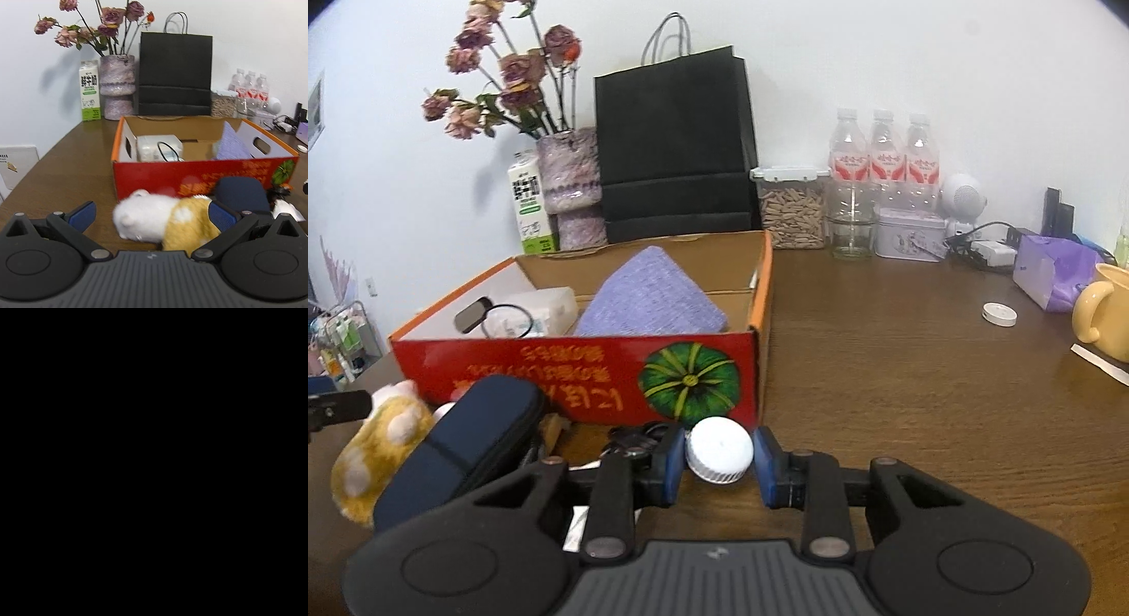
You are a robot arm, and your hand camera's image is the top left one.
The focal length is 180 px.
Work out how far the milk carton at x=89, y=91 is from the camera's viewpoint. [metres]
0.603 m.

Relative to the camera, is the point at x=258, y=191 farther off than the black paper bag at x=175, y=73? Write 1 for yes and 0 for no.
0

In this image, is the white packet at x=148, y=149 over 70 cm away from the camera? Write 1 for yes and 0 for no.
0

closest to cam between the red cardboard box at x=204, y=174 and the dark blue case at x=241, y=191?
Going with the dark blue case.

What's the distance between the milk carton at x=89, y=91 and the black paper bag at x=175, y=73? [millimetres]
319 mm

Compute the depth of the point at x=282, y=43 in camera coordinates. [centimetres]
Somewhere near 55.8 cm.

